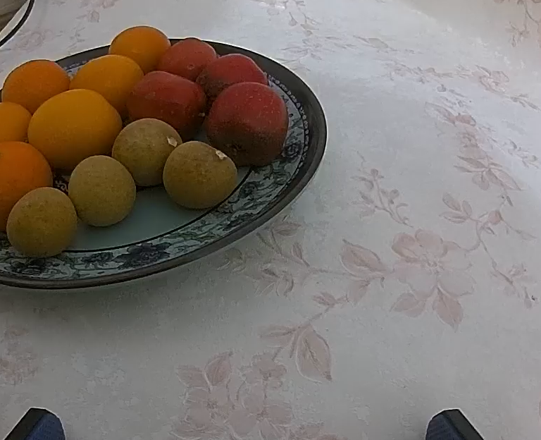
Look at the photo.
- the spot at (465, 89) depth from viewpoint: 0.259 meters.
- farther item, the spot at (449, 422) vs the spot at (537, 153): The spot at (537, 153).
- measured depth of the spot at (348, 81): 0.245 meters.
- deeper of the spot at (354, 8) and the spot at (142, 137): The spot at (354, 8).
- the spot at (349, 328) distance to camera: 0.130 meters.
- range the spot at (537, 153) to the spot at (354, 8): 0.199 meters.
